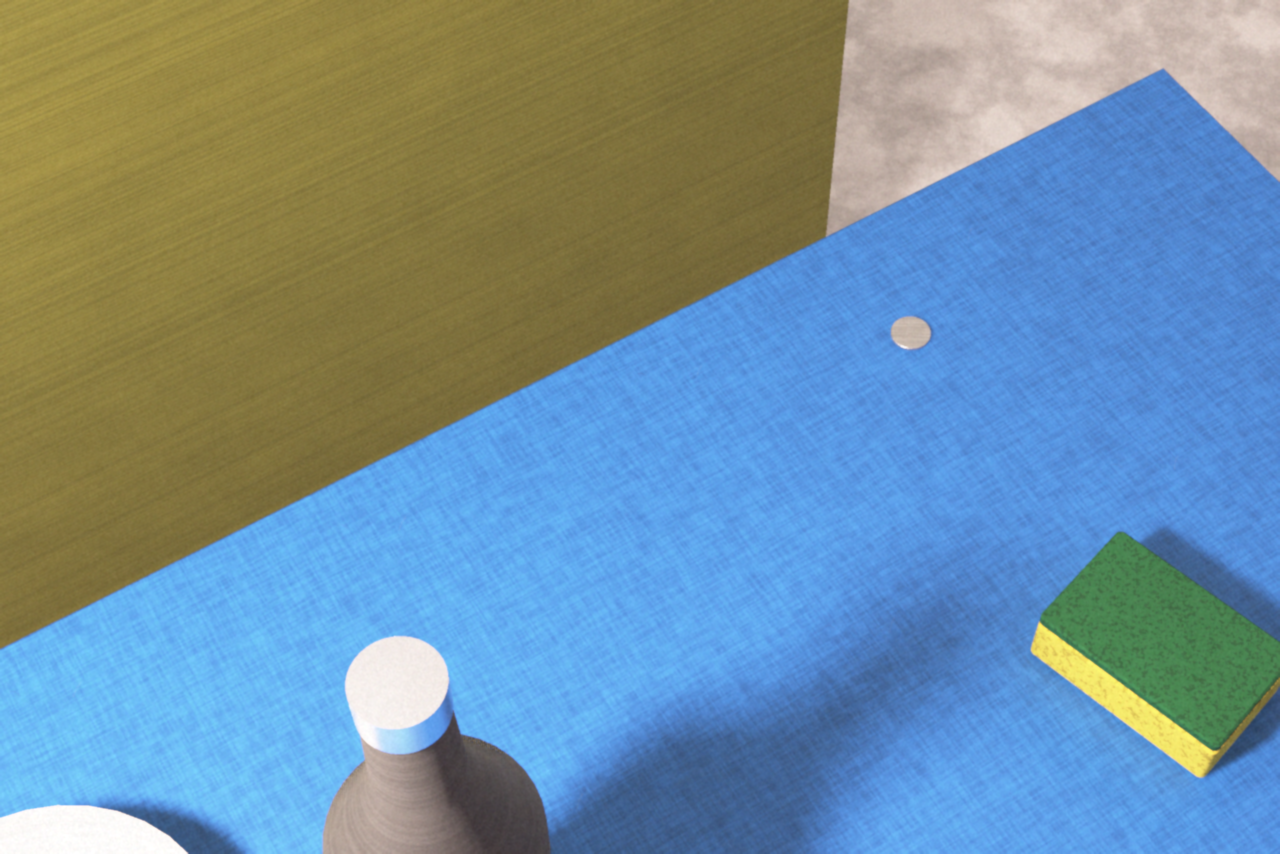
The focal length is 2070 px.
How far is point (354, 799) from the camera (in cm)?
66.9
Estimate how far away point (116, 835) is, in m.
0.853
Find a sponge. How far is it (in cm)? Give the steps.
Pixel: (1160, 653)
Endpoints: (1070, 583), (1252, 719)
Size in the image = sqrt((1252 - 1070)**2 + (719 - 583)**2) = 227 px
True size ~ 9.6 cm
Distance = focal length * true size / size in the image = 2070 * 9.6 / 227 = 87.5 cm
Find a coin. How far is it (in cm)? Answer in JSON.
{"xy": [910, 333], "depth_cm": 103.9}
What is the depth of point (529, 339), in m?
1.549
